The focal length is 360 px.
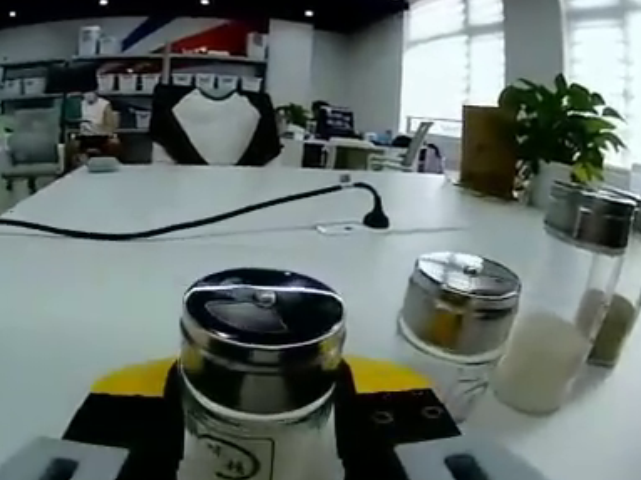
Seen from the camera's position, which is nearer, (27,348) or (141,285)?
(27,348)

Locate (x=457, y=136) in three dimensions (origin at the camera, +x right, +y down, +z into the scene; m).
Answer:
(1.454, -1.024, 3.344)

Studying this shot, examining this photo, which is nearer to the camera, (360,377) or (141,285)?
(360,377)

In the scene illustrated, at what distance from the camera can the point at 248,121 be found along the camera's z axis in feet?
3.831

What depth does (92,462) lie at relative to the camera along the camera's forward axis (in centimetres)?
4.9

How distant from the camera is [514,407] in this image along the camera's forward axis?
16.3 centimetres

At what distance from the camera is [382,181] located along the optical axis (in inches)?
36.39

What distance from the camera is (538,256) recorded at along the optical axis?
1.413ft

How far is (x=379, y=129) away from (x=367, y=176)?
403.3cm

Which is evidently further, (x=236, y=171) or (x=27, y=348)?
(x=236, y=171)

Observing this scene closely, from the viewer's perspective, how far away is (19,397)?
0.114 meters

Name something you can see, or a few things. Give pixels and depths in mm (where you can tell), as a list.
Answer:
- squat jar (459, 306): 105 mm
- black cable (218, 218)
- white table (17, 328): 159 mm
- small glass seasoning bottle (261, 439)
- potted plant (561, 127)

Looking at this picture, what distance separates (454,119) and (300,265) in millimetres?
3554

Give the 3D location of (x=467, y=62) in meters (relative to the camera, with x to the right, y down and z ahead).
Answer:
(1.561, -1.713, 3.010)

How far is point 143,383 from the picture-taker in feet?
0.276

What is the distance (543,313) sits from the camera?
0.497 feet

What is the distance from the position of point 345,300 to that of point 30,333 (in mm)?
231

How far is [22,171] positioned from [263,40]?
376.6cm
